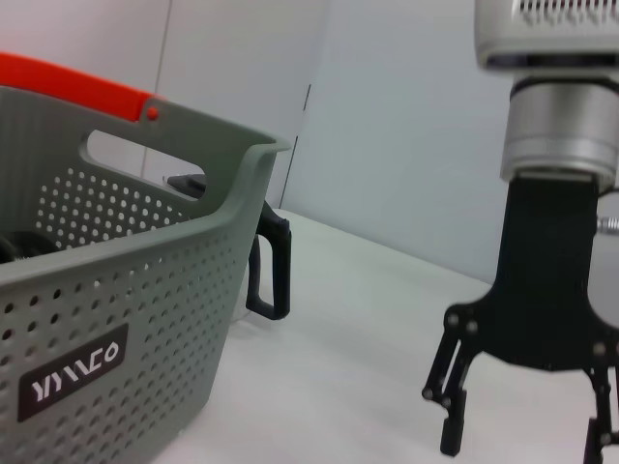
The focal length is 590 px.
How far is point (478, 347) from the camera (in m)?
0.317
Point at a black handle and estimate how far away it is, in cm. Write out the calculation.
Location: (274, 227)
Edges: (267, 318), (270, 207)
Apparent size = sqrt((270 - 267)**2 + (318 - 207)**2) = 111 px
Physical size ~ 10.4 cm
Distance from the camera = focal length * physical size / apparent size = 590 * 10.4 / 111 = 55.3 cm
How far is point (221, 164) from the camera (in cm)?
40.7
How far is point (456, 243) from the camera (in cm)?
91.9
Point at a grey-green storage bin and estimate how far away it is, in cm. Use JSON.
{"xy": [114, 321], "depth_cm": 25.4}
